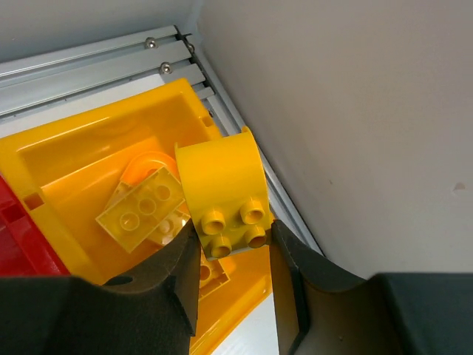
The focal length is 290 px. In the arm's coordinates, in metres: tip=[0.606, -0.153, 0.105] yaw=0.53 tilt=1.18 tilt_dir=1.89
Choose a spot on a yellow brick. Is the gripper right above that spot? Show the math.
Yellow brick: pixel (222, 185)
Where the gripper would land: (236, 225)
Error right in the picture ≈ -0.022 m
Error up in the picture ≈ 0.010 m
Picture right, in the arm's axes = (cos(yaw), sin(yaw)) = (cos(0.53), sin(0.53)) = (0.863, 0.506)
Picture up, in the arm's axes = (-sin(yaw), cos(yaw)) = (-0.506, 0.863)
Move = error right × picture right + error up × picture up = -0.022 × (0.863, 0.506) + 0.010 × (-0.506, 0.863) = (-0.024, -0.003) m
Goal = tip + move = (0.606, -0.153) + (-0.024, -0.003) = (0.582, -0.156) m
Distance to move = √((-0.024)² + (-0.003)²) = 0.024 m
Lined up (within 0.02 m)? 0.024 ≥ 0.02, so no
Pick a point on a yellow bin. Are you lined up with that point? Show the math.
Yellow bin: pixel (66, 148)
Where the gripper would land: (236, 225)
Error right in the picture ≈ -0.085 m
Error up in the picture ≈ 0.046 m
Picture right, in the arm's axes = (cos(yaw), sin(yaw)) = (cos(0.53), sin(0.53)) = (0.863, 0.506)
Picture up, in the arm's axes = (-sin(yaw), cos(yaw)) = (-0.506, 0.863)
Move = error right × picture right + error up × picture up = -0.085 × (0.863, 0.506) + 0.046 × (-0.506, 0.863) = (-0.097, -0.003) m
Goal = tip + move = (0.606, -0.153) + (-0.097, -0.003) = (0.509, -0.156) m
Distance to move = √((-0.097)² + (-0.003)²) = 0.097 m
Lined up (within 0.02 m)? 0.097 ≥ 0.02, so no
